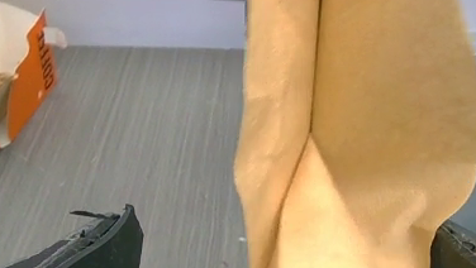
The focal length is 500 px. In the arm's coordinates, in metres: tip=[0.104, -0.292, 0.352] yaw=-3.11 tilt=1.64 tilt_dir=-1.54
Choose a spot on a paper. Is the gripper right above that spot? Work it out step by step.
Paper: pixel (358, 153)
Where the gripper would land: (277, 226)
Gap right in the picture ~ 0.022 m
Gap up in the picture ~ 0.004 m
Picture right, in the arm's axes = (cos(yaw), sin(yaw)) = (cos(-3.11), sin(-3.11)) = (-1.000, -0.032)
Picture up, in the arm's axes = (-sin(yaw), cos(yaw)) = (0.032, -1.000)
Move = gap right * picture right + gap up * picture up = 0.022 * (-1.000, -0.032) + 0.004 * (0.032, -1.000) = (-0.022, -0.005) m
Goal = tip + move = (0.104, -0.292) + (-0.022, -0.005) = (0.082, -0.297) m
Distance to move = sqrt((-0.022)**2 + (-0.005)**2) = 0.023 m
Lined up (within 0.02 m)? 0.023 >= 0.02, so no
